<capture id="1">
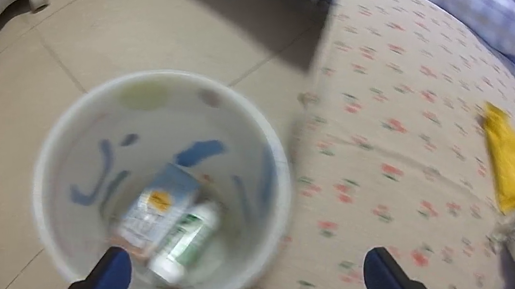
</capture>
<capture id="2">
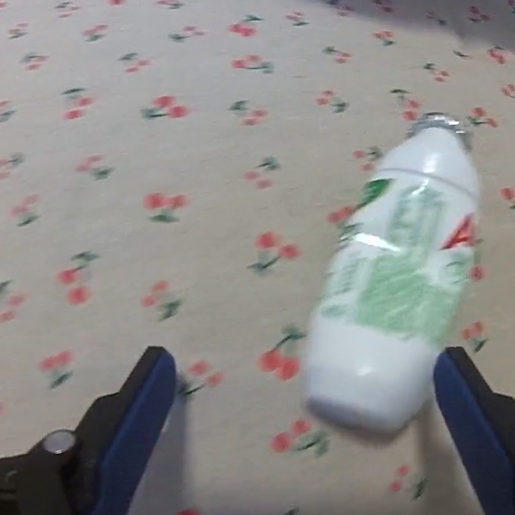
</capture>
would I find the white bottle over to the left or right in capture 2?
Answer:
Right
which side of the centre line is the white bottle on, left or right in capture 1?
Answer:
Left
